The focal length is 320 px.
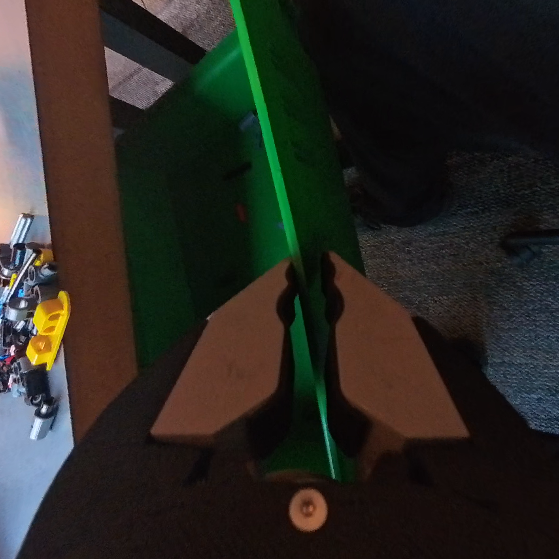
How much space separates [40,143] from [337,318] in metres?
0.15

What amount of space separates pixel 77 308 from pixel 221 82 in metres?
0.16

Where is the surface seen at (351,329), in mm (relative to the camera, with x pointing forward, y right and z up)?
(88, 21, -14)

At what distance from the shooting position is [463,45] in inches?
7.30

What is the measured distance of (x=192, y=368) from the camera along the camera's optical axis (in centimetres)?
8.1

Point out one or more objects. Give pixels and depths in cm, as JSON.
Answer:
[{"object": "thin green panel", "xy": [260, 93], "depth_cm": 12.9}, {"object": "green box", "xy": [178, 216], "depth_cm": 28.2}]

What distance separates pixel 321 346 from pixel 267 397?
0.06 metres

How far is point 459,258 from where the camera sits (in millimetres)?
634

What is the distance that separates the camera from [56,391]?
158mm

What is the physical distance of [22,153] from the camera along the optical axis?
16.7 centimetres

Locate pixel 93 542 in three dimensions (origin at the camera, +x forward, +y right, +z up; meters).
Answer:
(0.049, -0.027, -0.039)

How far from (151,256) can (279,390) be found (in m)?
0.22

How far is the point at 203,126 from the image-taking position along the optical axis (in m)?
0.25

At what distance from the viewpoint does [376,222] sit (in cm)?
67.5

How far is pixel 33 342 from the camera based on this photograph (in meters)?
0.15
